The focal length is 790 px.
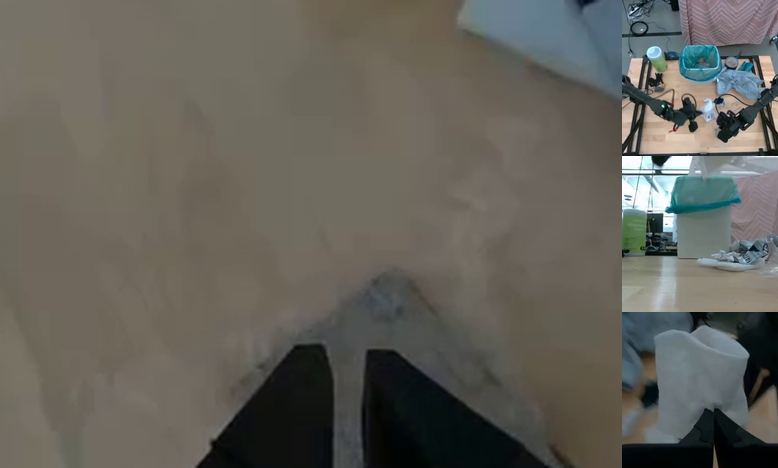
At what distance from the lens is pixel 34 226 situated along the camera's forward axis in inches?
9.77

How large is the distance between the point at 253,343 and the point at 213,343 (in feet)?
0.040

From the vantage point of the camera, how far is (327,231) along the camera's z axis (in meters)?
0.226

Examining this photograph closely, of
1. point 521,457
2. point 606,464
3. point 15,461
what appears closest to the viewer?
point 521,457

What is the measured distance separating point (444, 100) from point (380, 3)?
0.033 metres

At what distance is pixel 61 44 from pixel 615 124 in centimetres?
16.7

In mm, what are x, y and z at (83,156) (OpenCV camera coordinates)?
(-72, -24, 245)

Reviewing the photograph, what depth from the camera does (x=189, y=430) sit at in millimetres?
233

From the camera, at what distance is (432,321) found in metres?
0.218

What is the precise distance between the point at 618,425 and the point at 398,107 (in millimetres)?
102

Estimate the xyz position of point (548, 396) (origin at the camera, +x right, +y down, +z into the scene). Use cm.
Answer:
(6.2, 4.3, 21.1)

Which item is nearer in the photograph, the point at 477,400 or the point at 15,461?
the point at 477,400

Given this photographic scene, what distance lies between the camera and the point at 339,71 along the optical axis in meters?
0.228

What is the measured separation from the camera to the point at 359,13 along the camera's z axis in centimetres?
22.7

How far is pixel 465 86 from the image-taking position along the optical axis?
8.65 inches

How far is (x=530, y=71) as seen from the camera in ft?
0.709

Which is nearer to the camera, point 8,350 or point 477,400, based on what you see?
point 477,400

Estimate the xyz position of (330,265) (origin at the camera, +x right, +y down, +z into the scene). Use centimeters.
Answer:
(0.5, 0.9, 22.6)

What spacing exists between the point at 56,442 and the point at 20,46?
0.419 ft

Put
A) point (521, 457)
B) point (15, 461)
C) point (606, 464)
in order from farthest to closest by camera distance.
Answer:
point (15, 461)
point (606, 464)
point (521, 457)

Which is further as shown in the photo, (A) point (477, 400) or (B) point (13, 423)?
(B) point (13, 423)

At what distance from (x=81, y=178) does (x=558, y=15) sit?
147mm

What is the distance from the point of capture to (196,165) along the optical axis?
0.236 m
